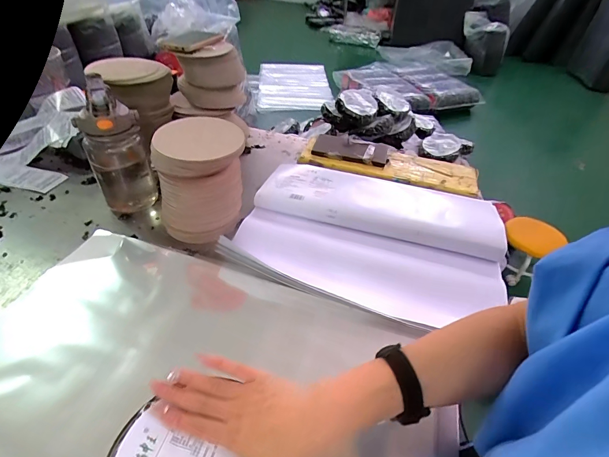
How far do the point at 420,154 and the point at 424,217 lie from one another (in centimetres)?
85.0

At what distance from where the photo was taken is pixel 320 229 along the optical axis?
676 mm

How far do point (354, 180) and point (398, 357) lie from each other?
1.586 ft

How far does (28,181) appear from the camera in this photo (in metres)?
0.740

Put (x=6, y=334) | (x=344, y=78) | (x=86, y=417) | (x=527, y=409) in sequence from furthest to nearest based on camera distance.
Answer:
(x=344, y=78) → (x=6, y=334) → (x=86, y=417) → (x=527, y=409)

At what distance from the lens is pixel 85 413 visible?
0.398 metres

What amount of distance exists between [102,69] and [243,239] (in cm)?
45.2

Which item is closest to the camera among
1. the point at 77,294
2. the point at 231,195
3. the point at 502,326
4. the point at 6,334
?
the point at 502,326

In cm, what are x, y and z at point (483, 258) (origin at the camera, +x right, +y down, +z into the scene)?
(33.6, 5.7, 63.7)

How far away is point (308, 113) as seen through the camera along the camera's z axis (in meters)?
2.581

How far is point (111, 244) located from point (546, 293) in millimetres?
648

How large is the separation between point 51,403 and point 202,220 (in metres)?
0.331

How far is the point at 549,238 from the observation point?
139.9 centimetres

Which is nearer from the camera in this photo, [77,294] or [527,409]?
[527,409]

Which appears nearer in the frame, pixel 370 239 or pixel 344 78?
pixel 370 239

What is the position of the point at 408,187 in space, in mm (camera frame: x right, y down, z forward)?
(232, -91, 762)

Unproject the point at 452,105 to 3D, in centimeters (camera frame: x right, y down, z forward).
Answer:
(106.6, -88.7, 245.6)

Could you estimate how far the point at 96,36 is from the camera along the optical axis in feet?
4.411

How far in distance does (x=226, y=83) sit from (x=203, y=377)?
0.703 metres

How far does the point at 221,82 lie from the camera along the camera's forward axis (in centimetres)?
82.8

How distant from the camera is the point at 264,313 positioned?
1.810ft

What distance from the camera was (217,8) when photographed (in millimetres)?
1968

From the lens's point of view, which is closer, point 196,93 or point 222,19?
point 196,93
